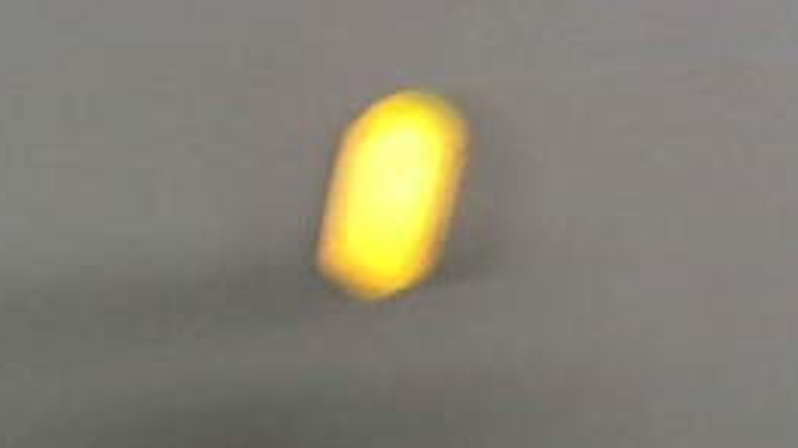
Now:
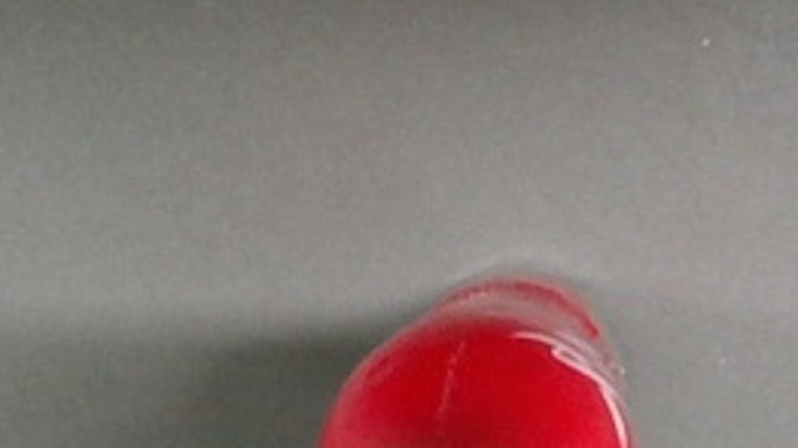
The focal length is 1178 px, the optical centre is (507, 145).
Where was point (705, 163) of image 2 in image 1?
out of view
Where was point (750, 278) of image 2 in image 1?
out of view
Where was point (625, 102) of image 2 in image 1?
out of view
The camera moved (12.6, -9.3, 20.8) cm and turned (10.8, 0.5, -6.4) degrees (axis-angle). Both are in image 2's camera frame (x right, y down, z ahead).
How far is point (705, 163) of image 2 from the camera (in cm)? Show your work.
Match in image 1: out of view, so can't triangulate
Depth by eye ≈ 29.8 cm
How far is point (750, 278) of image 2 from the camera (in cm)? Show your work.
Match in image 1: out of view, so can't triangulate
Depth by eye ≈ 29.8 cm
